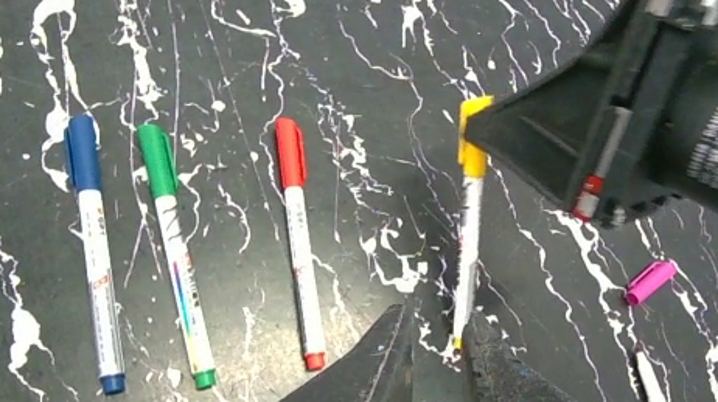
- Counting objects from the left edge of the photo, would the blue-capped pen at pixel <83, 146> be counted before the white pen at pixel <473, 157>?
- yes
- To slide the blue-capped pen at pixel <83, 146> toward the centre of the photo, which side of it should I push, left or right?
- left
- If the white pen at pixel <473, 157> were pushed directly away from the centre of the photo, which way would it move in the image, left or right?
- right
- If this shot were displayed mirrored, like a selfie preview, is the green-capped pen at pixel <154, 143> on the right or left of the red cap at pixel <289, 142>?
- right
